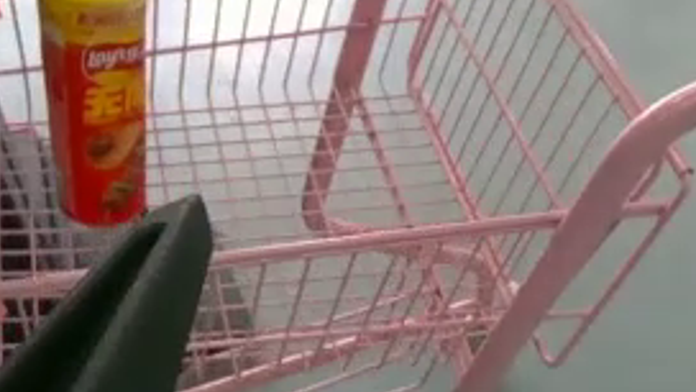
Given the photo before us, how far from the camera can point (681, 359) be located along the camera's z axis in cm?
134.0

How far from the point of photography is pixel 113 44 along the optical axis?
1.860ft

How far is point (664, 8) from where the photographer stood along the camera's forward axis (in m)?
2.110

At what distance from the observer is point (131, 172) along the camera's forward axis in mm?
655

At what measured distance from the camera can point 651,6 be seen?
211.7 centimetres

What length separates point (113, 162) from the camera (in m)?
0.639

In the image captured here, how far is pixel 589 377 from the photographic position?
4.314 ft

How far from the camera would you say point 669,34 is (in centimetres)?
203.4

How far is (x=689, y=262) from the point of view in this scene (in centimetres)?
147.5
